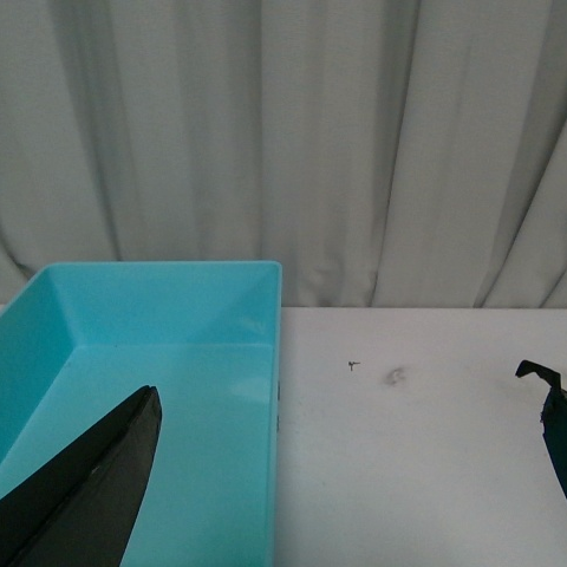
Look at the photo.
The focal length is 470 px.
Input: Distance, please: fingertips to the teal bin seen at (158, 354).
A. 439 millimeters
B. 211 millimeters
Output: A. 439 millimeters
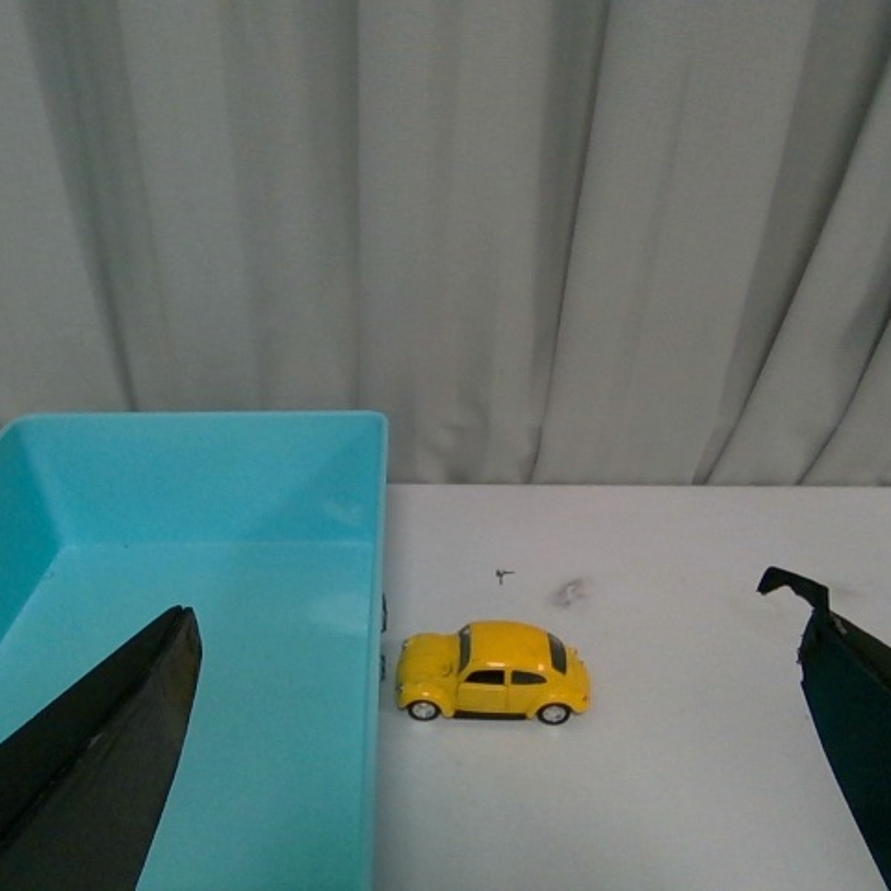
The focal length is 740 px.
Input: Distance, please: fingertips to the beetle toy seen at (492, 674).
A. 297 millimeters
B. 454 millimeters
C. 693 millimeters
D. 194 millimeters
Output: A. 297 millimeters
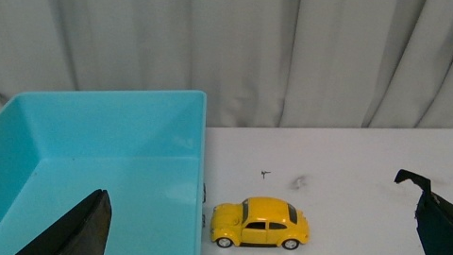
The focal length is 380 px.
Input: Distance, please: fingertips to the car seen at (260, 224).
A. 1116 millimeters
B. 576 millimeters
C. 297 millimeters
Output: C. 297 millimeters
